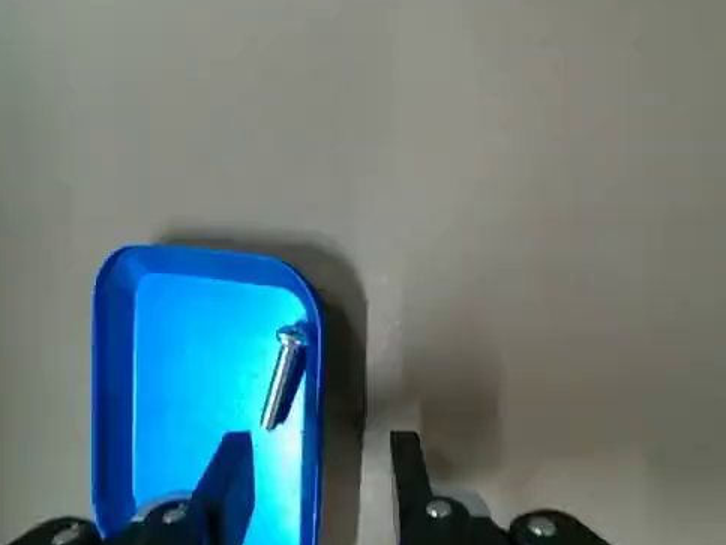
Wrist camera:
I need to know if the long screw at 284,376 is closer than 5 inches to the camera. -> no
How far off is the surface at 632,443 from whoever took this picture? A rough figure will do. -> 6 inches
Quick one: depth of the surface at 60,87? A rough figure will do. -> 9 inches
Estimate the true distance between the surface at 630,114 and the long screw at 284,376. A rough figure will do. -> 5 inches
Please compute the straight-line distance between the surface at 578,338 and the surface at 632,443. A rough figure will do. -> 1 inch
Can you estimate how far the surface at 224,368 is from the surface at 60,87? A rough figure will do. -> 5 inches
